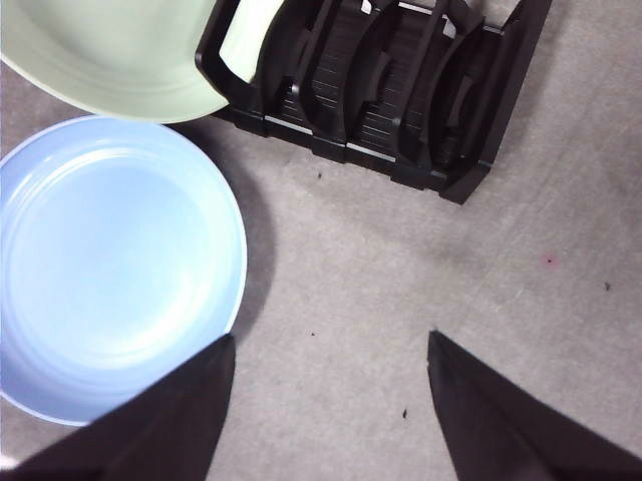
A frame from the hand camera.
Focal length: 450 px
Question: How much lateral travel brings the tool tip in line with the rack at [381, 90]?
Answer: right by 1.4 in

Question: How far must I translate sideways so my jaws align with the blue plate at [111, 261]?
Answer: left by 5.8 in

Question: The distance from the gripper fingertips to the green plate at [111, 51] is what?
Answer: 9.7 in

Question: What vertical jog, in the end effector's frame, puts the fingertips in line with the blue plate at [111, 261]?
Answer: down by 2.1 in

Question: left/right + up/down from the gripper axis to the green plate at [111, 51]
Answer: left by 5.2 in, up by 3.1 in

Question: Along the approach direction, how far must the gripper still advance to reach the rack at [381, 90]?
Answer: 8.5 in

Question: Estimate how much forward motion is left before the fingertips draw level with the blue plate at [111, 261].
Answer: 7.1 in

